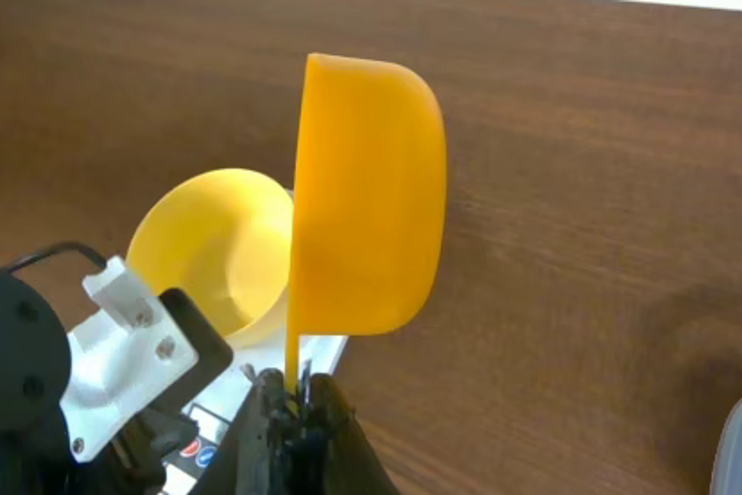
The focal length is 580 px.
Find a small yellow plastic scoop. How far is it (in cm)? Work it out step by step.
Pixel: (370, 189)
Endpoints: (294, 221), (441, 229)
Span in the image = √((441 − 294)² + (229 − 221)²) = 147 px
Real span ≈ 2.7 cm
Depth = focal length × real span / span in the image = 580 × 2.7 / 147 = 10.7 cm
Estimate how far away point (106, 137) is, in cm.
57.5
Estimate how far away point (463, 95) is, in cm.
47.4
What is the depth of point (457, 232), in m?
0.412
